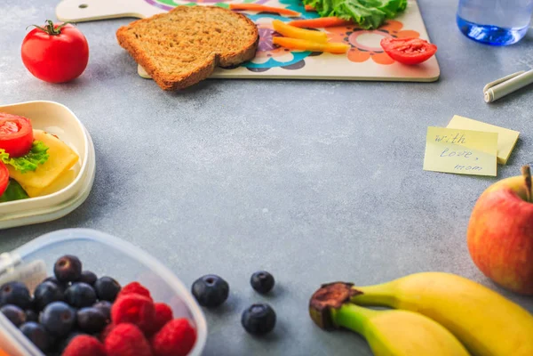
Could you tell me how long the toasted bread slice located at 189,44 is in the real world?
11.2 centimeters
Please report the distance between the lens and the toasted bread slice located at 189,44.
75.3 centimeters
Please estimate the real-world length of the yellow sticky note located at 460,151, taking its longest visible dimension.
5.1 centimeters
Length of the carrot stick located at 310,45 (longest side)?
6.3 centimeters
